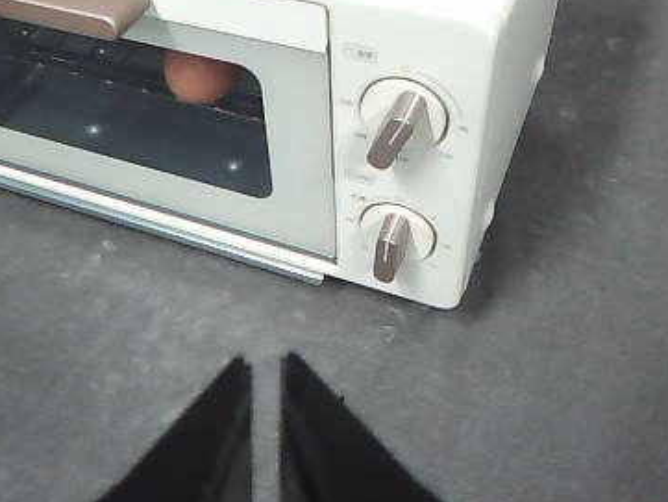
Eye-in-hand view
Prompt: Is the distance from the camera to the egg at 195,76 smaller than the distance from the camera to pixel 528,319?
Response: Yes

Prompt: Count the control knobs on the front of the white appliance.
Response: There are two control knobs.

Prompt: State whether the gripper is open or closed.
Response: Nearly closed, with a narrow gap

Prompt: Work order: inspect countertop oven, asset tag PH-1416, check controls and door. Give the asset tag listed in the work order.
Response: The asset tag is PH-1416.

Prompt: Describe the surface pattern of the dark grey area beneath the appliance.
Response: It has a mottled look with faint lighter patches.

